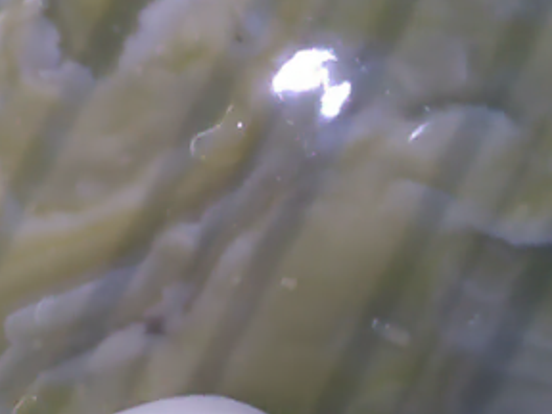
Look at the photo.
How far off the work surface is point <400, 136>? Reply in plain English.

It's 0.0 in up.

